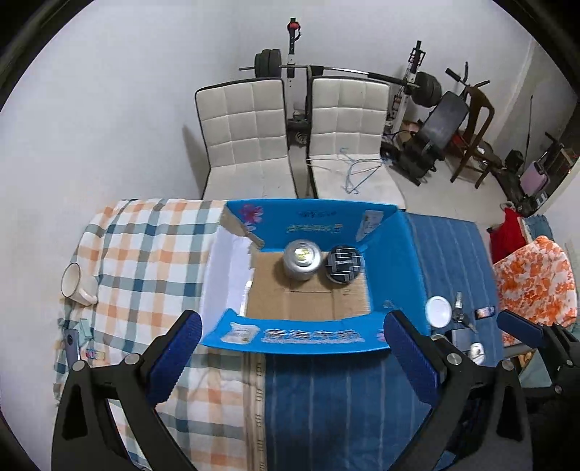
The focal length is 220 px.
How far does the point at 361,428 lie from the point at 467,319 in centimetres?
34.5

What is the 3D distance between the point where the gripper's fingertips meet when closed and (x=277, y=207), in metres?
0.293

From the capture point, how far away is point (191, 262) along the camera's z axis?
0.459 metres

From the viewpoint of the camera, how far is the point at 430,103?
129.2 centimetres

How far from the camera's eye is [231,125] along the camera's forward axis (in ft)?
2.972

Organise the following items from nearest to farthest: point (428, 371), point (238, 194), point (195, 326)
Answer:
point (428, 371)
point (195, 326)
point (238, 194)

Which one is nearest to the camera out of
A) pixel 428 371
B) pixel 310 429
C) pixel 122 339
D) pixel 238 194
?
pixel 428 371

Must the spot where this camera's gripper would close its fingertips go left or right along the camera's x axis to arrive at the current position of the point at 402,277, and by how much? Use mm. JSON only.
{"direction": "right", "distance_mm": 195}

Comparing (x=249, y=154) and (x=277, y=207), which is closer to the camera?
(x=277, y=207)

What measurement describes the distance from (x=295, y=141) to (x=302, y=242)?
163.9 cm

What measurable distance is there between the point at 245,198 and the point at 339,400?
0.857 meters

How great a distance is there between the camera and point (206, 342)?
0.281 m

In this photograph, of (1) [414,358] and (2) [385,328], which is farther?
(2) [385,328]

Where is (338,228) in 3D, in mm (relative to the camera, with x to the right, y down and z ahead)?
(93, -34, 432)

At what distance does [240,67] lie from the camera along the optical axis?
4.817 feet

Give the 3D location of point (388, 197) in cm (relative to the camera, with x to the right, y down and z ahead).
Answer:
(44.9, -22.6, 94.9)

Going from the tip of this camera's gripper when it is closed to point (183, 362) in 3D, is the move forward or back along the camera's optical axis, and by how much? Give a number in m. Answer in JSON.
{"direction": "back", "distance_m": 0.044}

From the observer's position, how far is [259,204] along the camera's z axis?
1.306 ft

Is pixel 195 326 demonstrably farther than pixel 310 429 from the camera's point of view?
No

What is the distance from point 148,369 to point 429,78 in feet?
6.896

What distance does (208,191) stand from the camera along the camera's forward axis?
0.987 meters

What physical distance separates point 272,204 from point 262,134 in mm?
740

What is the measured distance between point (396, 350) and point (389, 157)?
2046 millimetres

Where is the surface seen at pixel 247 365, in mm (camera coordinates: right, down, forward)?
(-80, 219, 359)

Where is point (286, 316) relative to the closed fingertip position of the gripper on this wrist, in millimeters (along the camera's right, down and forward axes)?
(-9, 98, 272)

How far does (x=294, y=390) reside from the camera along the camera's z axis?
0.338 m

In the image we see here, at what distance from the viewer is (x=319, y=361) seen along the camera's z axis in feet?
1.195
